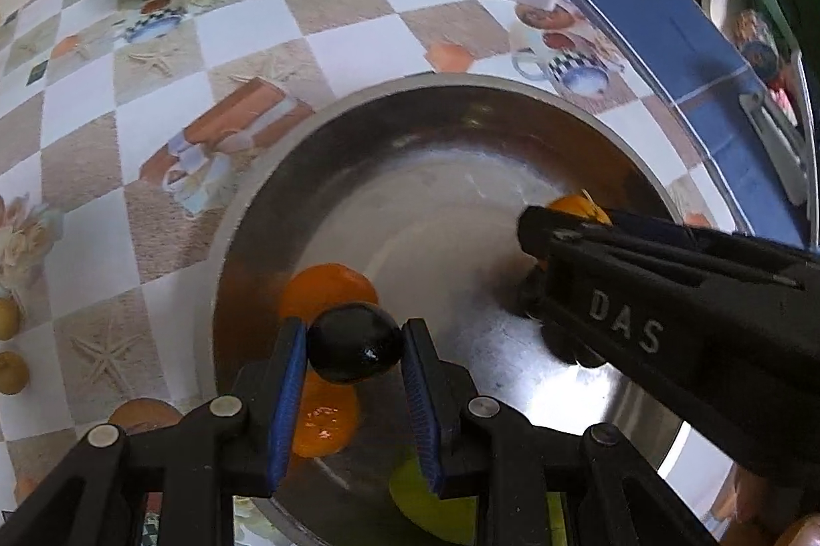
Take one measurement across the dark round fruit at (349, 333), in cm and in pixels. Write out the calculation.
True size ≈ 2.2 cm
Edges: (340, 305), (365, 378)
Size in pixels = √((365 - 340)² + (378 - 305)²) = 77 px
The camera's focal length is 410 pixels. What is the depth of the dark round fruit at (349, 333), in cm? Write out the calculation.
Distance = focal length × true size / size in pixels = 410 × 2.2 / 77 = 11.7 cm
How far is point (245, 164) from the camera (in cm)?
21.4
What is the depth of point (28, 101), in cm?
24.4
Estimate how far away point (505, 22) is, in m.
0.253
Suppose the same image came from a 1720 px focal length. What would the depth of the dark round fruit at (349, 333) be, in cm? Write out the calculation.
Distance = focal length × true size / size in pixels = 1720 × 2.2 / 77 = 49.1 cm
